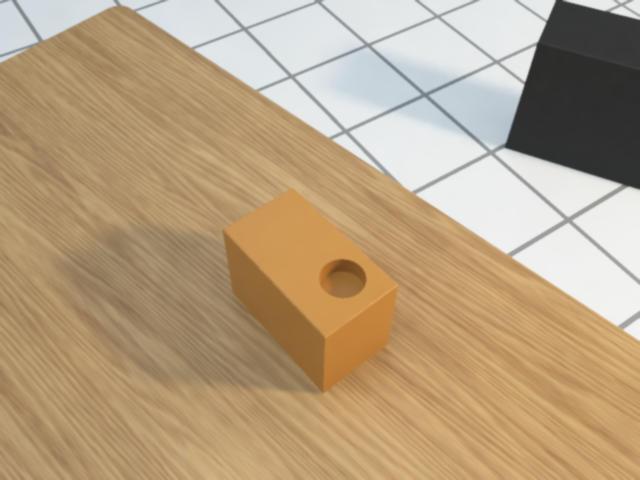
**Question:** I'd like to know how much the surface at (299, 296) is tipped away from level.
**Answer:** 0 degrees.

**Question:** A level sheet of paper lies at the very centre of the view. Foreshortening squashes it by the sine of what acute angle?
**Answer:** 52 degrees.

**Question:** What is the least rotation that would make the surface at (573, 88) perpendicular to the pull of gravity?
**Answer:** 90 degrees.

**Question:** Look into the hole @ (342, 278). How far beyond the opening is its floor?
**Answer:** 0.9 cm.

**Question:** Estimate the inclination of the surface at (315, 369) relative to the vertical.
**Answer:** 0 degrees.

